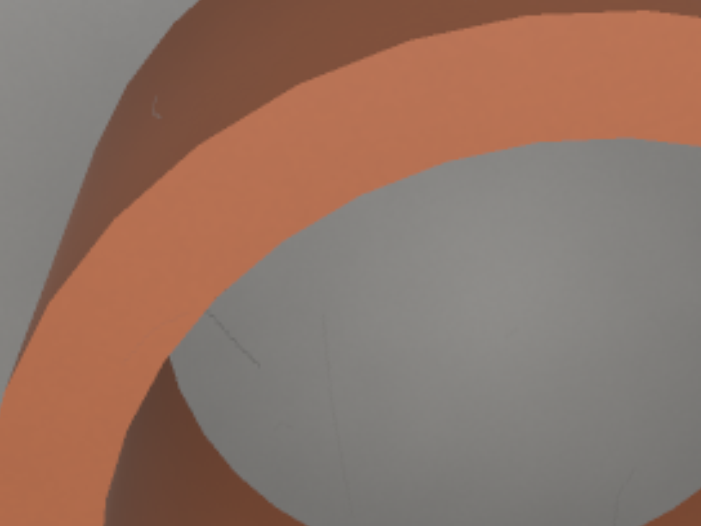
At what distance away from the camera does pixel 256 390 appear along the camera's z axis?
0.533 feet

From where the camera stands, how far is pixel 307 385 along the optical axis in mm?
162

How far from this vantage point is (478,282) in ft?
0.52

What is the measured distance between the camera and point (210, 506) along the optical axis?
156 millimetres

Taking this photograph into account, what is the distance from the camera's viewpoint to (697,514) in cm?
16.8
